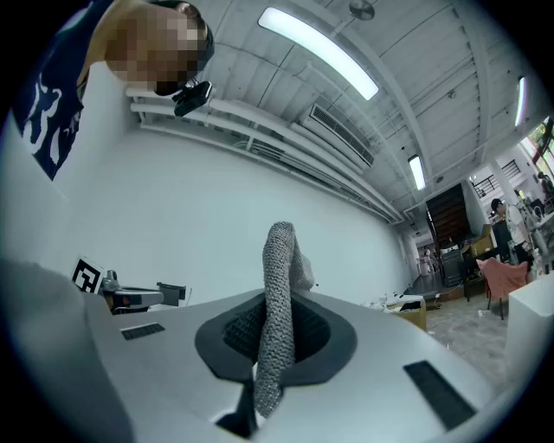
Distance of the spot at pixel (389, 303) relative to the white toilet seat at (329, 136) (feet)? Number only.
No white toilet seat in view.
Do you have the cloth in sight?
Yes.
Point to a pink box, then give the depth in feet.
Pink box not visible.
